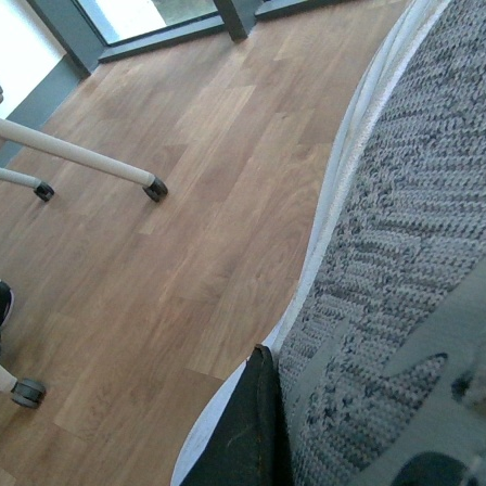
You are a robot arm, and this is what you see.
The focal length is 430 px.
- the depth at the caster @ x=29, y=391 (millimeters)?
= 750
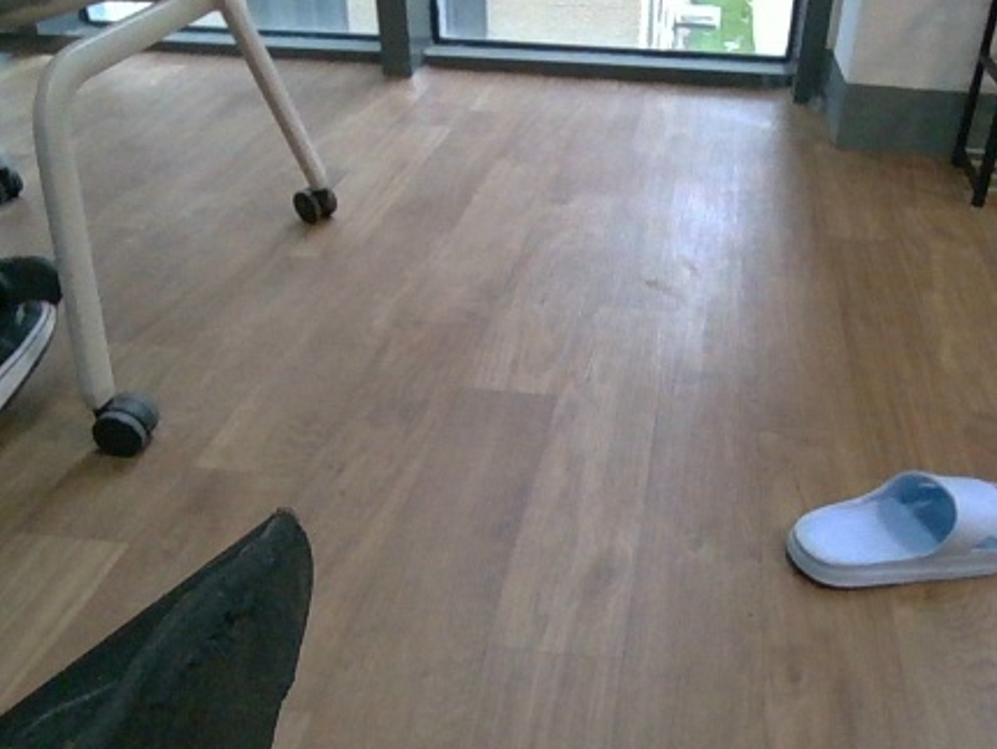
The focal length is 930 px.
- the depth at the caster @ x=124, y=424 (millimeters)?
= 909
